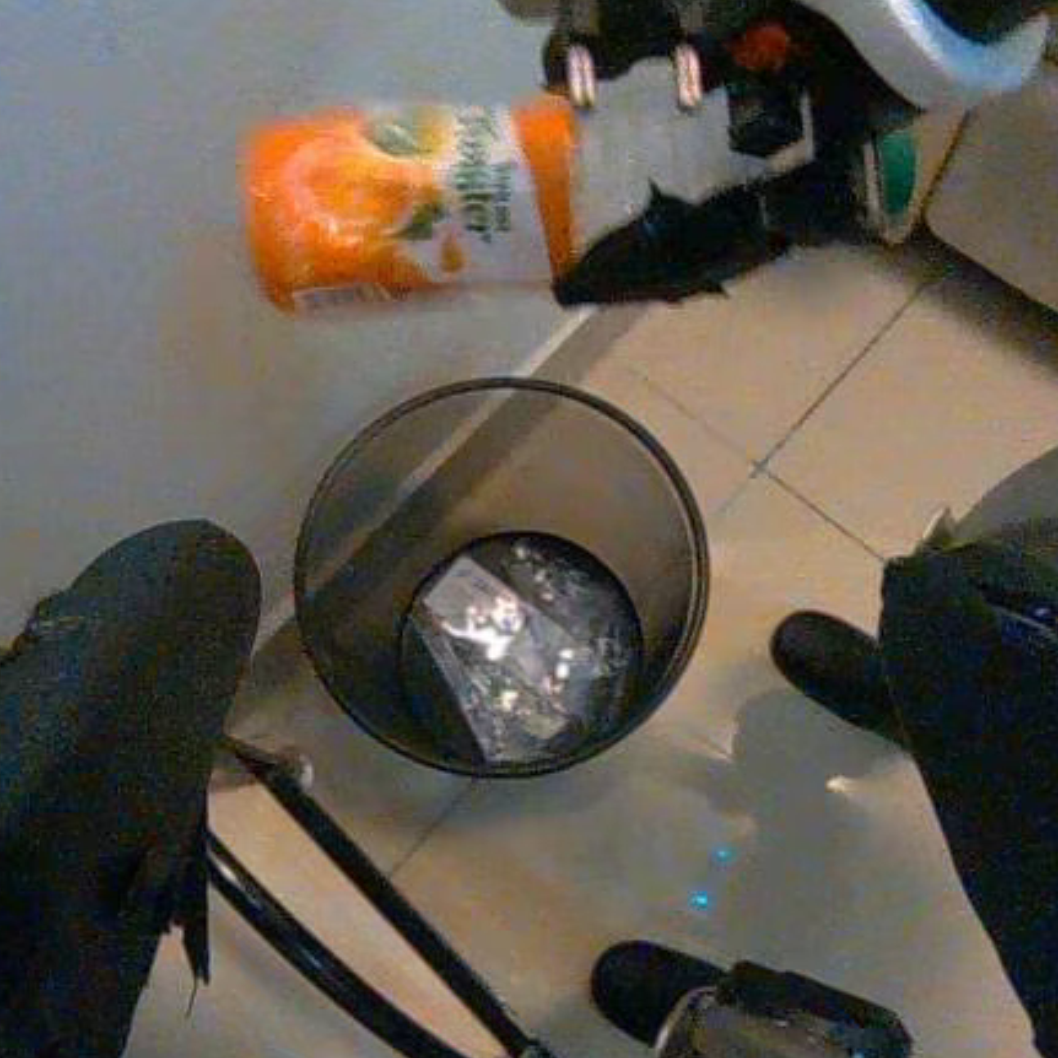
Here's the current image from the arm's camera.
how long the orange-labelled plastic bottle at pixel <420, 202> is?
Options: 9.1 centimeters | 13.0 centimeters
9.1 centimeters

will need to grip the orange-labelled plastic bottle at pixel <420, 202>, how wide is it
Options: 11.2 centimeters | 7.5 centimeters | 5.0 centimeters
5.0 centimeters

Depth to the orange-labelled plastic bottle at pixel <420, 202>, please.
Options: 12.6 centimeters | 3.0 centimeters | 6.1 centimeters | 25.9 centimeters
25.9 centimeters

